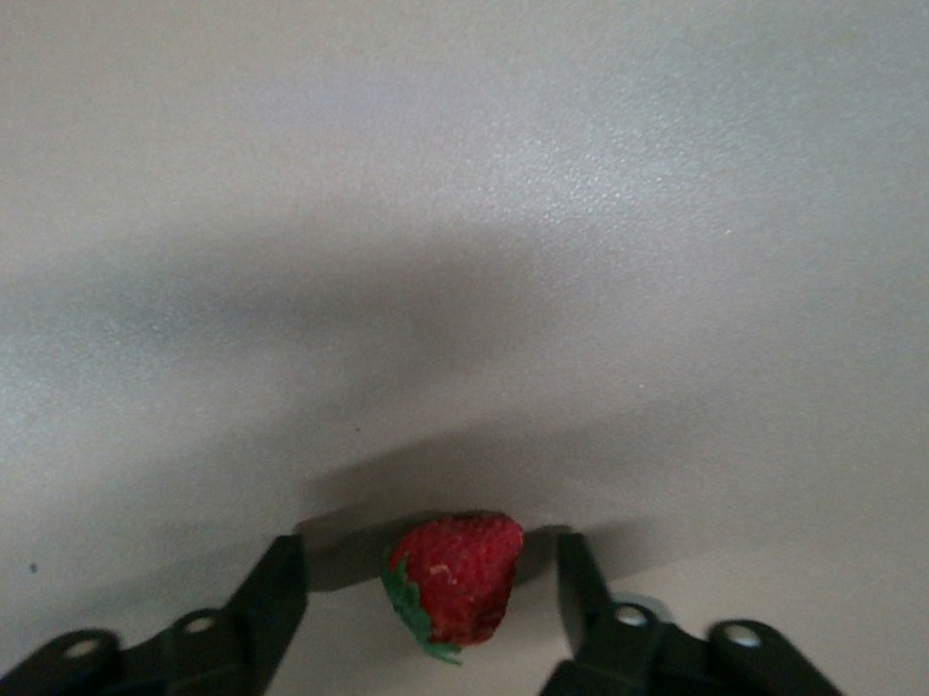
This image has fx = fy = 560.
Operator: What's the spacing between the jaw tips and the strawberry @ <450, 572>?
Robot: 3.6 centimetres
